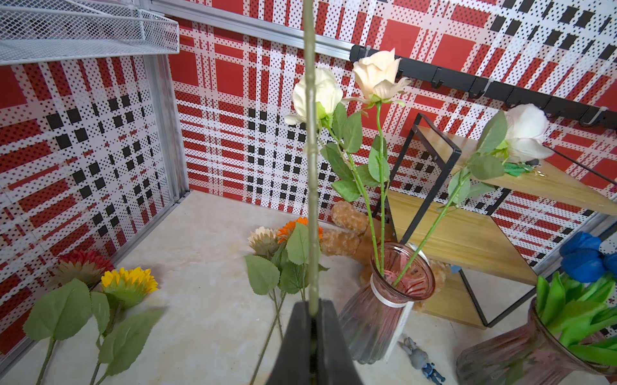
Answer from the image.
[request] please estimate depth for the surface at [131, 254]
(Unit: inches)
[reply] Around 19.2 inches.
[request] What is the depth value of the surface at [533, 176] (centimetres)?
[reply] Depth: 37.4 centimetres.
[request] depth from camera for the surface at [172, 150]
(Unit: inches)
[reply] Depth: 23.9 inches.
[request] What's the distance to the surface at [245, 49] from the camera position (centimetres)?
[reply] 49.1 centimetres or so.
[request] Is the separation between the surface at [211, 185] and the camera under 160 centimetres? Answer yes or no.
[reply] yes
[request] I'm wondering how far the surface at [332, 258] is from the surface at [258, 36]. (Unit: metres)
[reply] The distance is about 0.523 metres.
